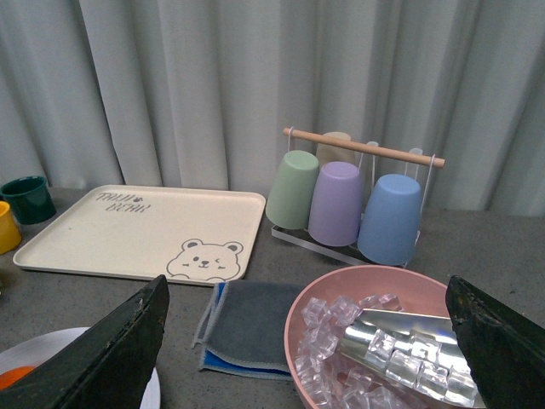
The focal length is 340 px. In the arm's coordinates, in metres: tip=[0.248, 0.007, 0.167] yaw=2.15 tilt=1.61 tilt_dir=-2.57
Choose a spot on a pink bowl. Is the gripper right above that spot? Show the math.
Pink bowl: pixel (421, 294)
Spot straight below the gripper: below the image
Gap right in the image ≈ 0.149 m
Gap up in the image ≈ 0.206 m
Image right, in the arm's axes = (cos(yaw), sin(yaw)) = (cos(2.15), sin(2.15)) = (-0.547, 0.837)
Image up, in the arm's axes = (-sin(yaw), cos(yaw)) = (-0.837, -0.547)
Move = gap right × image right + gap up × image up = 0.149 × (-0.547, 0.837) + 0.206 × (-0.837, -0.547) = (-0.254, 0.012) m
Goal = tip + move = (0.248, 0.007) + (-0.254, 0.012) = (-0.006, 0.019) m
Length of the move = √((-0.254)² + 0.012²) = 0.254 m
Lined up (within 0.02 m)? 0.254 ≥ 0.02, so no
